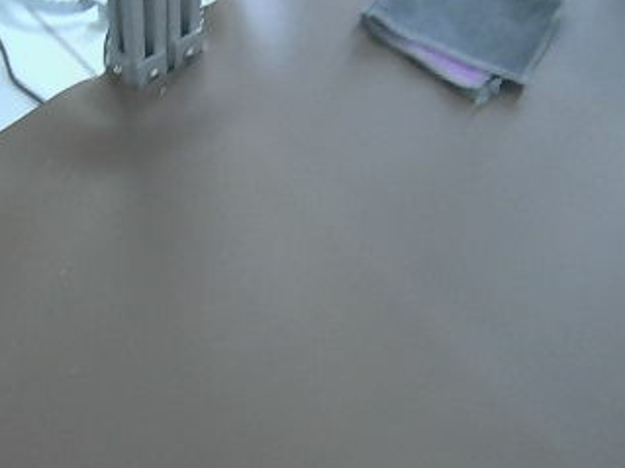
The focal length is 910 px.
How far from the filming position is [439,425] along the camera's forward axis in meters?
0.547

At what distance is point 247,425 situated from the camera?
0.531 metres

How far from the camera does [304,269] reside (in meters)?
0.599

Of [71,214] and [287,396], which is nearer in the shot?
[287,396]

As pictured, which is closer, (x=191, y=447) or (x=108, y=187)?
(x=191, y=447)

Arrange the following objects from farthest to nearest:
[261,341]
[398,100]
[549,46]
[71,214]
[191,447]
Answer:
[549,46], [398,100], [71,214], [261,341], [191,447]

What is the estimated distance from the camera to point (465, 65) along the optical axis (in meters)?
0.714

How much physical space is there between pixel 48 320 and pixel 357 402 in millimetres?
198

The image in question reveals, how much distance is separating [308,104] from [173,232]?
0.492 ft

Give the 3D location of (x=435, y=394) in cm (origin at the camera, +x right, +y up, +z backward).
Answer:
(7.5, -9.9, -55.9)

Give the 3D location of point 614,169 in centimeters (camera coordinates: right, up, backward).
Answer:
(21.7, 4.6, -68.1)

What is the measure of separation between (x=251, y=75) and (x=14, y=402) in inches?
11.97

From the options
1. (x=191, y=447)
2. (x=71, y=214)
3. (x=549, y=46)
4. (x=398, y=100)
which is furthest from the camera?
(x=549, y=46)

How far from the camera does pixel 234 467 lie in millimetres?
516

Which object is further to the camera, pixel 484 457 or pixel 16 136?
pixel 16 136

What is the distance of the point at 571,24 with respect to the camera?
0.762 m

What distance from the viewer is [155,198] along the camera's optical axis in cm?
61.7

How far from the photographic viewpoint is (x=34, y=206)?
1.971 feet

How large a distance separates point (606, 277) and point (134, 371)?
320 millimetres

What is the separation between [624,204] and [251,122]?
0.884 feet

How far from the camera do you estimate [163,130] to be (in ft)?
2.134

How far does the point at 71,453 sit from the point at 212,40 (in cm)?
34.1

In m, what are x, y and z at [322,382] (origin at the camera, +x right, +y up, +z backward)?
(0.006, -0.091, -0.554)
